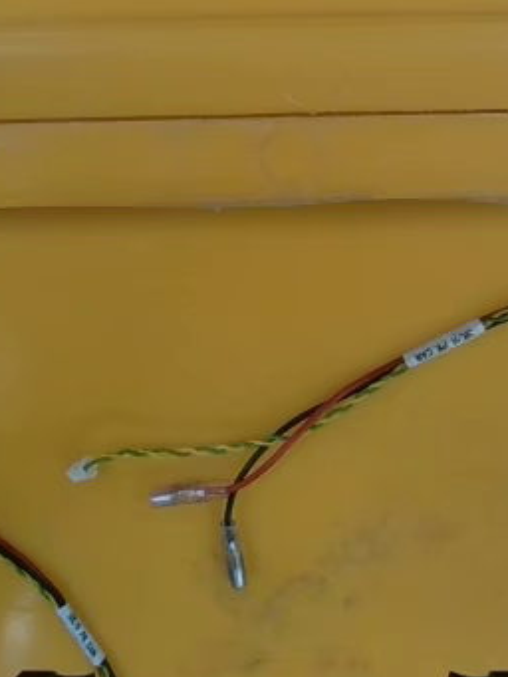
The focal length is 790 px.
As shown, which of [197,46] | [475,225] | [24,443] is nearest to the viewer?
[197,46]

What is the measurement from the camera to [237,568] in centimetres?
24.2

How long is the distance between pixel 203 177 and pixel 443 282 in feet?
0.31

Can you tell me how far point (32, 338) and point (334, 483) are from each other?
0.10 meters

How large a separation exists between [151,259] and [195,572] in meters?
0.10

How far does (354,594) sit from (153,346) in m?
0.10

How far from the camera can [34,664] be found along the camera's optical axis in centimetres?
25.7

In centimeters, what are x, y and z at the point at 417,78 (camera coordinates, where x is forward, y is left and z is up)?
(13.5, -2.9, 4.6)

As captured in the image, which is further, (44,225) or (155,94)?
(44,225)

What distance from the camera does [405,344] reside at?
220 mm

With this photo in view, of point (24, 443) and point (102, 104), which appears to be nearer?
point (102, 104)

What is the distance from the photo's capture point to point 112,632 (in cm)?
25.2

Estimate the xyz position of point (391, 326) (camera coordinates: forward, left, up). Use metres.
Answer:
(0.218, -0.038, 0.003)

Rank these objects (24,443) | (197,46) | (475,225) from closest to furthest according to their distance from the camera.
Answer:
(197,46), (475,225), (24,443)

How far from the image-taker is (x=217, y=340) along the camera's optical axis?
220mm

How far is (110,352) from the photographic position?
0.22 metres

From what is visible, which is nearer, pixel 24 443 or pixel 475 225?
pixel 475 225

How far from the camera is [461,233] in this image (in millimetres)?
210

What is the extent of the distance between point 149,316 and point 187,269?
0.057 feet

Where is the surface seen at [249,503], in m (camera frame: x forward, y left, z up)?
(0.237, 0.001, -0.049)

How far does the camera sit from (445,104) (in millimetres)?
137

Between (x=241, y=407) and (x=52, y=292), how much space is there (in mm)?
62

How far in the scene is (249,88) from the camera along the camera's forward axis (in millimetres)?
137
